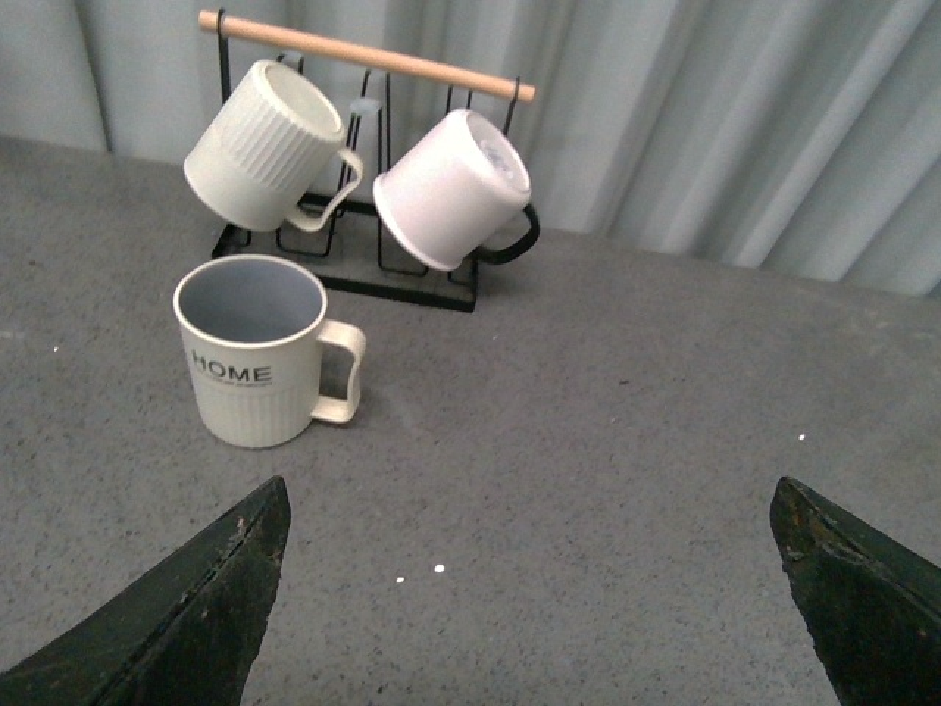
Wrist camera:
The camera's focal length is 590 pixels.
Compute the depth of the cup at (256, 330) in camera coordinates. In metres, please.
0.396 m
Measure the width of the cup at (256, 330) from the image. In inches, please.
3.7 in
